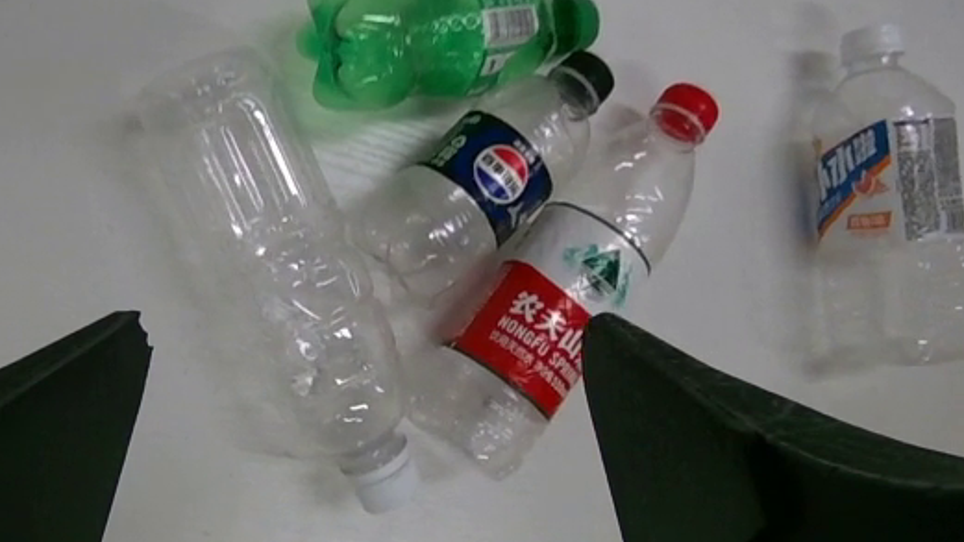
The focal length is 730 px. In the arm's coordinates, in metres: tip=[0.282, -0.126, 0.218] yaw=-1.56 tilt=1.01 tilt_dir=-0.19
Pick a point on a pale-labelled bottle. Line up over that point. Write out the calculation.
Pale-labelled bottle: pixel (885, 209)
Where the gripper would land: (247, 318)
Gap right in the image ≈ 0.339 m
Gap up in the image ≈ 0.057 m
Image right, in the arm's axes = (cos(yaw), sin(yaw)) = (cos(-1.56), sin(-1.56)) = (0.011, -1.000)
Image up, in the arm's axes = (-sin(yaw), cos(yaw)) = (1.000, 0.011)
Move = gap right * image right + gap up * image up = 0.339 * (0.011, -1.000) + 0.057 * (1.000, 0.011) = (0.061, -0.338) m
Target = tip + move = (0.282, -0.126) + (0.061, -0.338) = (0.343, -0.464) m
Distance to move = sqrt(0.061^2 + (-0.338)^2) = 0.343 m
Lined up already (within 0.02 m)? 0.343 >= 0.02, so no
